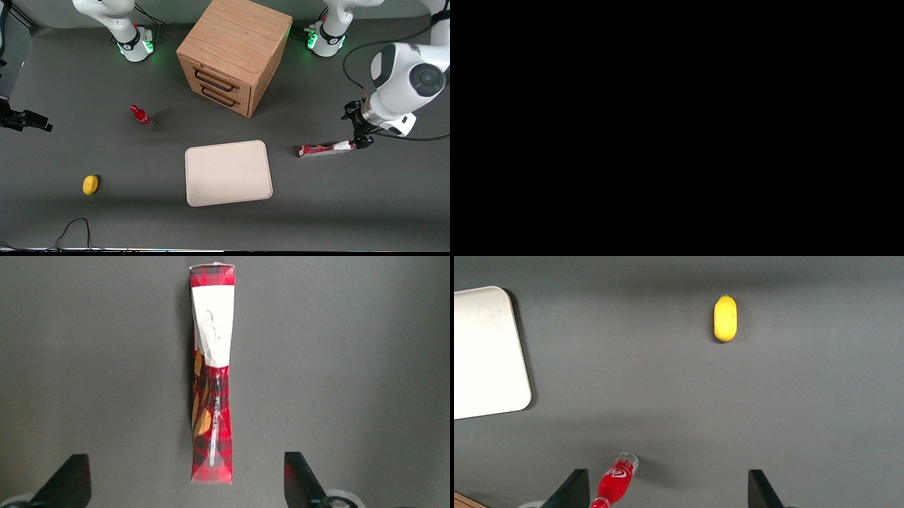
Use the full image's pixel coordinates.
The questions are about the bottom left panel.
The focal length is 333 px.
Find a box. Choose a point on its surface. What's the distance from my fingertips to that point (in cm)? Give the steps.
Where the fingertips would meet: at (184, 456), depth ~ 16.3 cm
Box: at (213, 376), depth ~ 30.4 cm
Ahead = object depth - fingertip depth = 30.4 - 16.3 = 14.1 cm
Right of the fingertips ~ 1.6 cm
Down from the fingertips ~ -2.8 cm
Straight-line distance = sqrt(ahead**2 + right**2 + down**2) = sqrt(14.1**2 + 1.6**2 + (-2.8)**2) = 14.5 cm
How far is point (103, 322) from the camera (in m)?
0.403
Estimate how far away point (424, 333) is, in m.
0.402
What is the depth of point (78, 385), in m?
0.415
